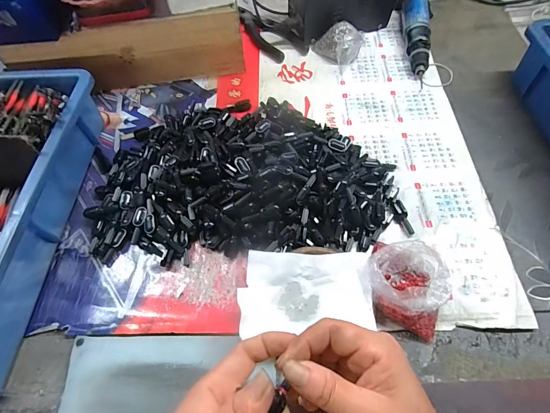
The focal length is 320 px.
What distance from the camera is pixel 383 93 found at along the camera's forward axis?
0.474 meters

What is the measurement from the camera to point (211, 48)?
46.9cm

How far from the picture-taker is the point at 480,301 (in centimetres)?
31.6

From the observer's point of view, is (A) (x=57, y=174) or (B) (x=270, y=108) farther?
(B) (x=270, y=108)

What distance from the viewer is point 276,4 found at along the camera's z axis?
1.982 ft

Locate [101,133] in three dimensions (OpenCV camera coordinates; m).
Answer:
(-0.253, -0.106, 0.462)

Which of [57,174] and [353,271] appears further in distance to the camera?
[57,174]

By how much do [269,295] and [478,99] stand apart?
0.412 metres

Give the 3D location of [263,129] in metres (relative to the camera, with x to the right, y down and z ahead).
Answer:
(-0.015, -0.102, 0.420)

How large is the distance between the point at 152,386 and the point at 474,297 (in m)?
0.325

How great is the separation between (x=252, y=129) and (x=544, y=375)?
0.397 m

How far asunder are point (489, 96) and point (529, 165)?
0.125m

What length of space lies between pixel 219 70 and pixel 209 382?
0.443 m

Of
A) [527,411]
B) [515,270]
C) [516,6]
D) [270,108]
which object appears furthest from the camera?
[516,6]

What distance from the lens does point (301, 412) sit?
28.2 cm

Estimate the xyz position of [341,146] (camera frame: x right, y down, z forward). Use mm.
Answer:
(85, -76, 402)

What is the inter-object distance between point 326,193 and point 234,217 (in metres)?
0.109

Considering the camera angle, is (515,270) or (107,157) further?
(107,157)

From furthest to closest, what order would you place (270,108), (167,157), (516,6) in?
(516,6) > (270,108) > (167,157)

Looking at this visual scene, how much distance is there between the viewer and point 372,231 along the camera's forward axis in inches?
13.99

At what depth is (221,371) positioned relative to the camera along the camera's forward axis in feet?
0.738

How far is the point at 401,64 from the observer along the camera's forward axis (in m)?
0.502

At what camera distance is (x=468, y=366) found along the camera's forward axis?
0.294 meters
